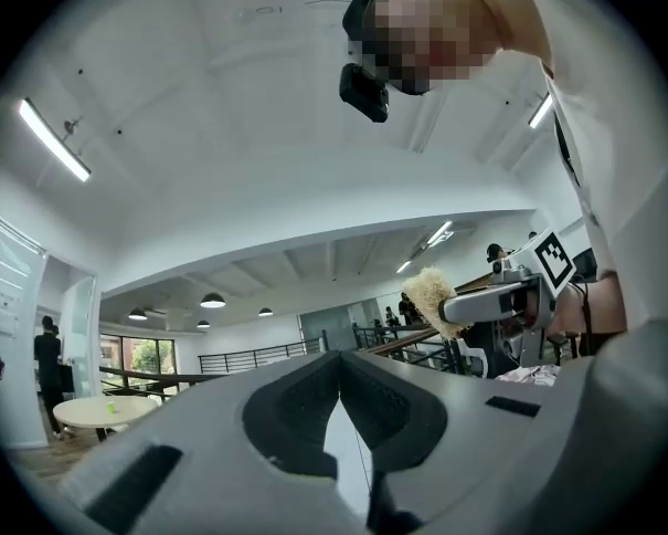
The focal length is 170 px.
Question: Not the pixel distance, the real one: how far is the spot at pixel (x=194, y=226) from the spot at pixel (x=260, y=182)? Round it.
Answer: In the real scene, the spot at pixel (x=194, y=226) and the spot at pixel (x=260, y=182) are separated by 3 ft, point to point.

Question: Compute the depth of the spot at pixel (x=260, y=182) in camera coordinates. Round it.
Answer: The spot at pixel (x=260, y=182) appears at a camera distance of 6 ft.

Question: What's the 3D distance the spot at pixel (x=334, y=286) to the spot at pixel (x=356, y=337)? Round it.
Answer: The 3D distance between the spot at pixel (x=334, y=286) and the spot at pixel (x=356, y=337) comes to 7 ft.

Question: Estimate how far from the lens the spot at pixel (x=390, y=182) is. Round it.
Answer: The spot at pixel (x=390, y=182) has a depth from the camera of 6 ft.

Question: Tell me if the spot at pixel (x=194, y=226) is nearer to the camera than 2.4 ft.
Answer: No

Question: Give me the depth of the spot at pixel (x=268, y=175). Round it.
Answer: The estimated depth of the spot at pixel (x=268, y=175) from the camera is 6 ft.

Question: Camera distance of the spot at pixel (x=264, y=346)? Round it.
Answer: Measured from the camera, the spot at pixel (x=264, y=346) is 19 ft away.

